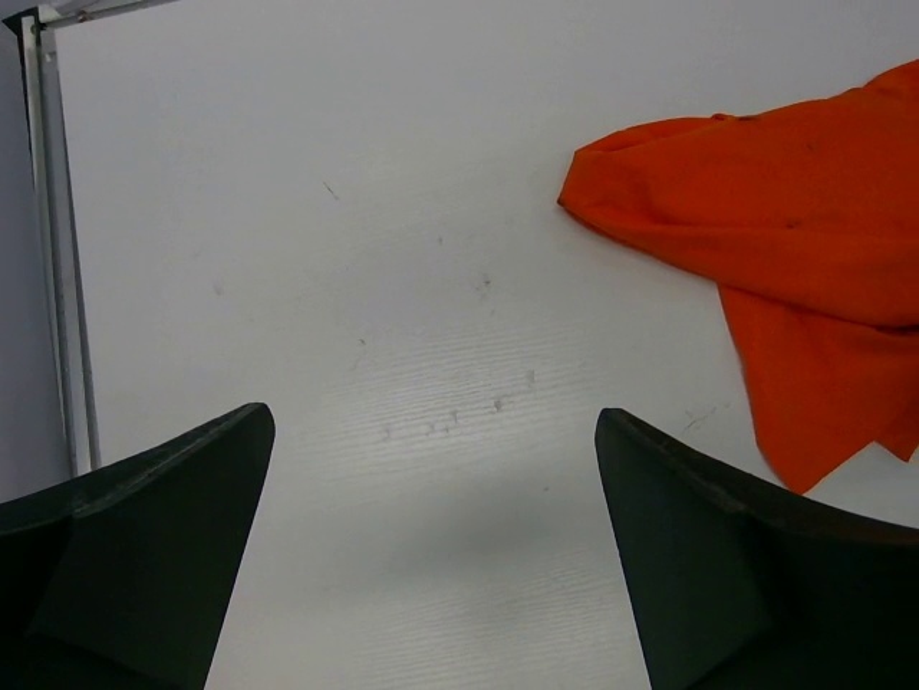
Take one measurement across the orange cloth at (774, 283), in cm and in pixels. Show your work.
True size ≈ 24.1 cm
Edge pixels: (736, 118), (820, 479)
Size in pixels = sqrt((820 - 736)^2 + (479 - 118)^2) = 371 px
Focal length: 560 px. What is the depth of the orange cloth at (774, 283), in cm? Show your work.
Distance from the camera = focal length * true size / size in pixels = 560 * 24.1 / 371 = 36.4 cm
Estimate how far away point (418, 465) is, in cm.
37.2
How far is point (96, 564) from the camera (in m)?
0.078
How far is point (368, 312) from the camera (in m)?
0.392
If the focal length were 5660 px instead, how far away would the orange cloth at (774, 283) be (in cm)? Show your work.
Distance from the camera = focal length * true size / size in pixels = 5660 * 24.1 / 371 = 367.7 cm
